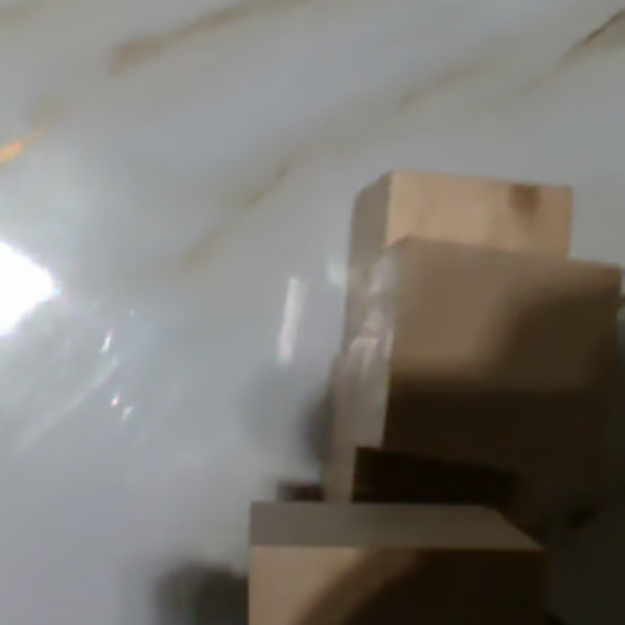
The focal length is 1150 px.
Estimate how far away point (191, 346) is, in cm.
34.7
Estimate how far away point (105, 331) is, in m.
0.35
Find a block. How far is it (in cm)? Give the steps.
Pixel: (400, 590)
Opposite edges: (250, 618), (544, 618)
Span in the image = 544 - 250 = 294 px
Physical span ≈ 4.4 cm
Distance = focal length × physical span / span in the image = 1150 × 4.4 / 294 = 17.2 cm
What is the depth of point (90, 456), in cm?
34.7
